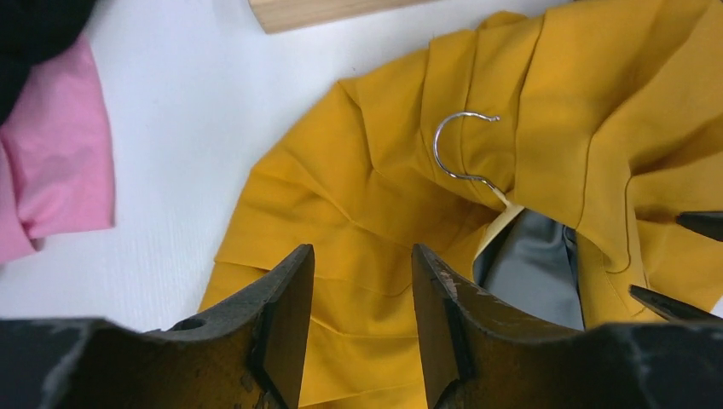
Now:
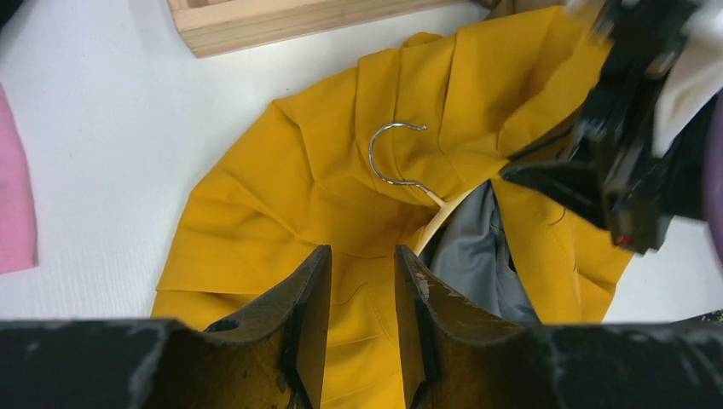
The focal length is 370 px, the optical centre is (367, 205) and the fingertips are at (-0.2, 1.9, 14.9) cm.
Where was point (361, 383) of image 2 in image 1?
[409, 377]
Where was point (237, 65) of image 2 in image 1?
[305, 42]
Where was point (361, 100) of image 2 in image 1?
[429, 86]
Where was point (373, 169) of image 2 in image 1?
[435, 159]
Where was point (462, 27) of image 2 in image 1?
[551, 8]
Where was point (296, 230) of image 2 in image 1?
[351, 216]
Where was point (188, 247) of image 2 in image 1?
[246, 223]
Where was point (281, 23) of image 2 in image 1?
[352, 0]
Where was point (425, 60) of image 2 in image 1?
[505, 45]
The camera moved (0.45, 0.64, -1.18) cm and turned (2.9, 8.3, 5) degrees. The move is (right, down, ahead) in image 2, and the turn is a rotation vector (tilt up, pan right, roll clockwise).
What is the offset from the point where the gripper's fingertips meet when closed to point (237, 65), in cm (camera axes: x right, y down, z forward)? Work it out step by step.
Same point in image 1: (305, 42)
Lens distortion: small
With the camera's turn undone = (305, 42) rotated by (-2.9, -8.3, -5) degrees = (236, 67)
Parallax in y = 67 - 65 = 2 px, too small to triangulate
Depth by eye: about 32.3 cm
Right of the camera: about -11.4 cm
Down from the camera: about -12.4 cm
From the fingertips = (right, down, depth) - fingertips = (-11.4, -12.4, 32.3) - (-0.2, 1.9, 14.9) = (-11.2, -14.3, 17.4) cm
Would the fingertips close on that exact spot? no
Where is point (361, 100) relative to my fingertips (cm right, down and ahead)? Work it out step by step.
Same point in image 1: (429, 86)
Lens distortion: small
With the camera's turn undone = (429, 86) rotated by (-2.9, -8.3, -5) degrees = (365, 105)
Parallax in y = 105 - 100 = 5 px, too small to triangulate
Depth by eye: about 29.7 cm
Right of the camera = (x - centre x) * depth / focal length = (361 - 367) * 29.7 / 370 = -0.5 cm
Down from the camera = (y - centre y) * depth / focal length = (100 - 205) * 29.7 / 370 = -8.4 cm
From the fingertips = (right, down, depth) - fingertips = (-0.5, -8.4, 29.7) - (-0.2, 1.9, 14.9) = (-0.3, -10.3, 14.8) cm
Would the fingertips close on that exact spot? no
